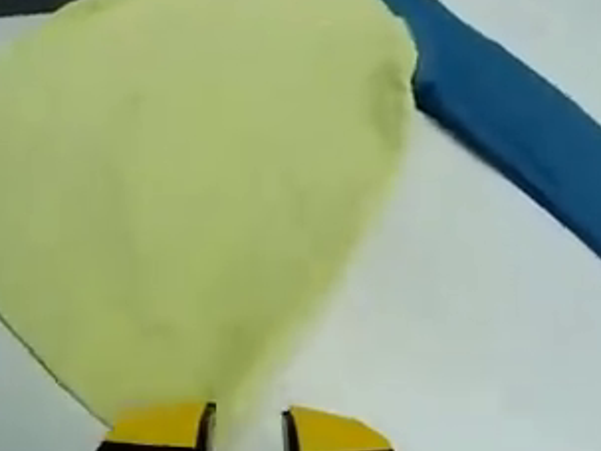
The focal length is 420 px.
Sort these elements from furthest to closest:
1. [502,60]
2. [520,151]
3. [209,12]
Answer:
[209,12], [502,60], [520,151]

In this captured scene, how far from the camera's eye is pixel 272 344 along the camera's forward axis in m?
0.16

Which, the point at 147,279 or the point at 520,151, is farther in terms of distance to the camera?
the point at 520,151

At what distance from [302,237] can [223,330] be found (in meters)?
0.06

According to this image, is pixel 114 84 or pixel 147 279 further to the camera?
pixel 114 84

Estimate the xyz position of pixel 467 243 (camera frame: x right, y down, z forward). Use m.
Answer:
(0.080, 0.009, 0.190)

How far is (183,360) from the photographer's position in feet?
0.49

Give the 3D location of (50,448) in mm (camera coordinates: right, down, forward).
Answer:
(-93, 88, 124)

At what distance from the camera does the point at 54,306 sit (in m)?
0.16

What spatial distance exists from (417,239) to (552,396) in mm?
97

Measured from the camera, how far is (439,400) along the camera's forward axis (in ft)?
0.48

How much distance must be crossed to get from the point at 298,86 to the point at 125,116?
0.11 metres

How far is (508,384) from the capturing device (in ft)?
0.49

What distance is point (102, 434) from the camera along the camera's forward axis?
13.1cm

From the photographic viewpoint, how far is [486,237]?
193 millimetres

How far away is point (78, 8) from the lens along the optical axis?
1.101 ft

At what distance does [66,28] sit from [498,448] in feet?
1.46
